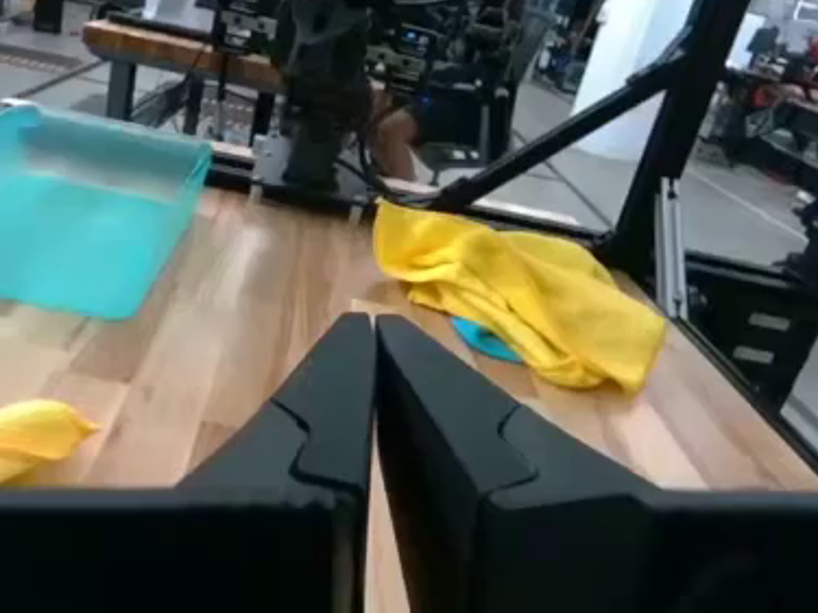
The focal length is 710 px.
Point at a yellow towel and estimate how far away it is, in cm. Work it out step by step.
Position in the image: (520, 282)
Edges: (380, 205), (651, 364)
Size in pixels = √((651 - 380)² + (364 - 205)²) = 314 px
Actual size ≈ 25.8 cm
Depth = focal length · actual size / size in pixels = 710 · 25.8 / 314 = 58.3 cm
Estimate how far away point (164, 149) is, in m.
0.72
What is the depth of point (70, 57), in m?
4.91
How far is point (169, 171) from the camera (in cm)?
72.2
